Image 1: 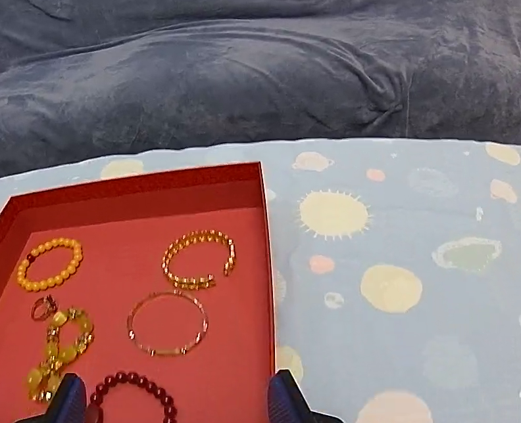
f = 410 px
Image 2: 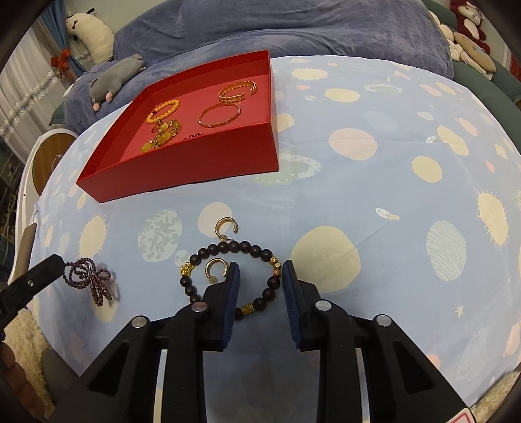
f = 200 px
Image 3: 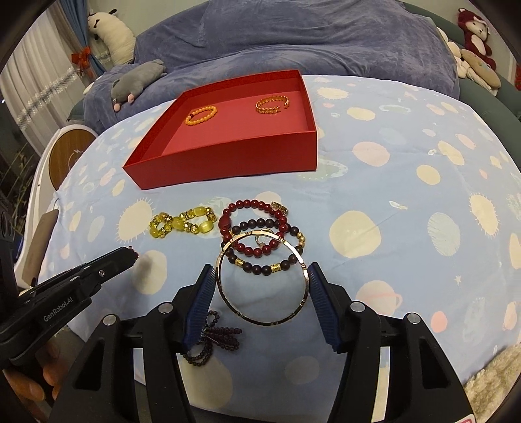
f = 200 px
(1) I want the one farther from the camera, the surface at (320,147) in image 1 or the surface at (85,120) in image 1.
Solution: the surface at (85,120) in image 1
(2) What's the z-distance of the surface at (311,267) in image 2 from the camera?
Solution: approx. 124mm
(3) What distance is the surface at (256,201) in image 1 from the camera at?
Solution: approx. 363mm
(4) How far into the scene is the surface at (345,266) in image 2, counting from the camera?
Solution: approx. 119mm
